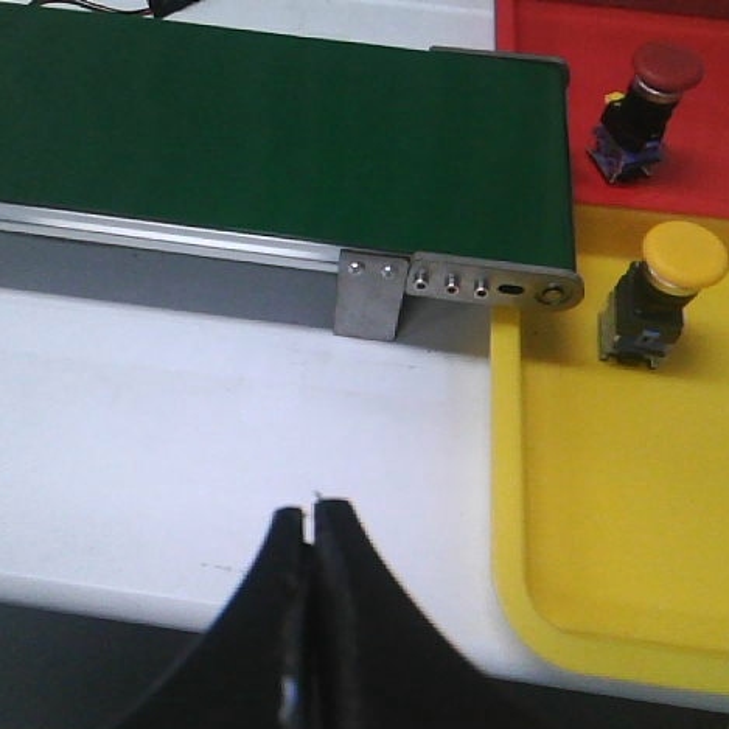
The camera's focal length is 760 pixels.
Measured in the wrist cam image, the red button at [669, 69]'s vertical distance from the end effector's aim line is 69 millimetres up.
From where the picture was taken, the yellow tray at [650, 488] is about 365 millimetres away.
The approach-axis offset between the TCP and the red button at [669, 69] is 348 millimetres.
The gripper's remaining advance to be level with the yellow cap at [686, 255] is 243 millimetres.
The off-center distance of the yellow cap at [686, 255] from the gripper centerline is 166 millimetres to the right.
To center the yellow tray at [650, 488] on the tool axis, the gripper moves 158 millimetres to the right and 116 millimetres down.
